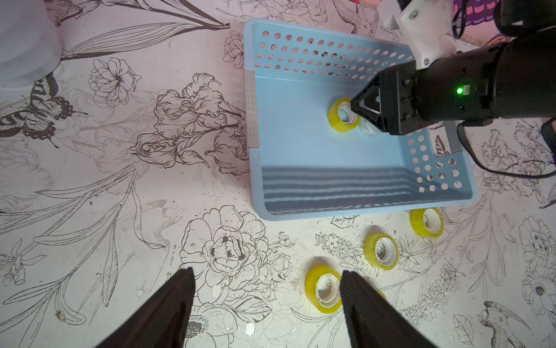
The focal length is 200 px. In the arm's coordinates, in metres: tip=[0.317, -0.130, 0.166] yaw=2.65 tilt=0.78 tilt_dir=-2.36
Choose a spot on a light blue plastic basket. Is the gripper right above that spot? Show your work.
Light blue plastic basket: pixel (300, 150)
Going straight down, the gripper lands at: (234, 249)
Gap right in the image ≈ 0.090 m
Gap up in the image ≈ 0.126 m
Image right, in the arm's axes = (cos(yaw), sin(yaw)) = (cos(2.65), sin(2.65)) = (-0.882, 0.472)
Image up, in the arm's axes = (-sin(yaw), cos(yaw)) = (-0.472, -0.882)
Move = gap right × image right + gap up × image up = 0.090 × (-0.882, 0.472) + 0.126 × (-0.472, -0.882) = (-0.139, -0.069) m
New position = tip + move = (0.317, -0.130) + (-0.139, -0.069) = (0.178, -0.199) m
Length of the move = √((-0.139)² + (-0.069)²) = 0.155 m
Lined up (within 0.02 m)? 0.155 ≥ 0.02, so no
